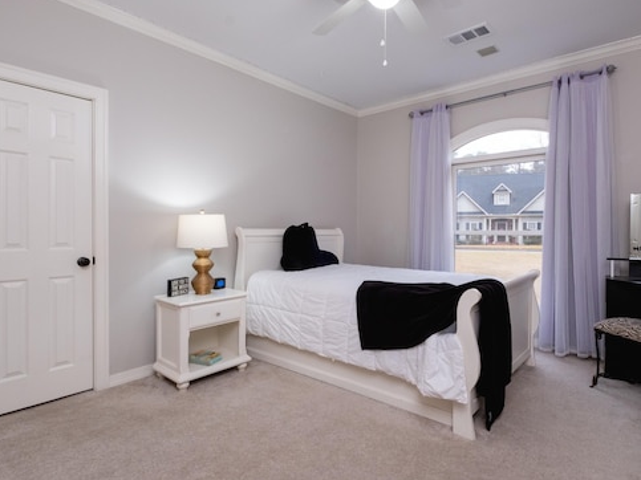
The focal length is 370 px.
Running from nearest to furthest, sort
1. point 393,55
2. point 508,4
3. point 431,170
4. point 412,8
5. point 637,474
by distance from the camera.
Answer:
point 637,474, point 412,8, point 508,4, point 393,55, point 431,170

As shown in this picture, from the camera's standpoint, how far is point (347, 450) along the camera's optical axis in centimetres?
196

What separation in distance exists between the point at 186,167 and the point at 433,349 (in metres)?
2.48

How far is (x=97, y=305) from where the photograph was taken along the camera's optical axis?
2781 mm

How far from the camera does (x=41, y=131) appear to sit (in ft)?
8.33

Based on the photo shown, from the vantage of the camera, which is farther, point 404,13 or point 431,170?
point 431,170

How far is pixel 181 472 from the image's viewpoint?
1.80 m

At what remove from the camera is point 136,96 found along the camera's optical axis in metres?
2.98

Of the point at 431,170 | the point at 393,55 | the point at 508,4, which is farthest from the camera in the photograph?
the point at 431,170

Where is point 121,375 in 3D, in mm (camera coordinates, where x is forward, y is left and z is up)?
(2887, 1509, -1036)

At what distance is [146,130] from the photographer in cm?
304

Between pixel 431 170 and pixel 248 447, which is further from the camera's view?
pixel 431 170

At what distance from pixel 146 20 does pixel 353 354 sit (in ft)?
9.76

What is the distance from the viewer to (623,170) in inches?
126

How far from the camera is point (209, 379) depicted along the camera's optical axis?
2938 millimetres

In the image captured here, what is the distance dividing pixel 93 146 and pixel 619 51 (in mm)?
4353

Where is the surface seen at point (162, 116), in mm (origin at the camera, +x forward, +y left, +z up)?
(3134, 1288, 1014)

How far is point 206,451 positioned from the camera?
1.97 metres

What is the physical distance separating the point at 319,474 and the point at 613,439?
1658mm

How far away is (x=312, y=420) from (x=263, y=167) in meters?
2.55

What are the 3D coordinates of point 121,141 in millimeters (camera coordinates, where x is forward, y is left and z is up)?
(2899, 1499, 745)

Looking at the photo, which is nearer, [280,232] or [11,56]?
[11,56]

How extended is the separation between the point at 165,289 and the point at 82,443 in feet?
4.22
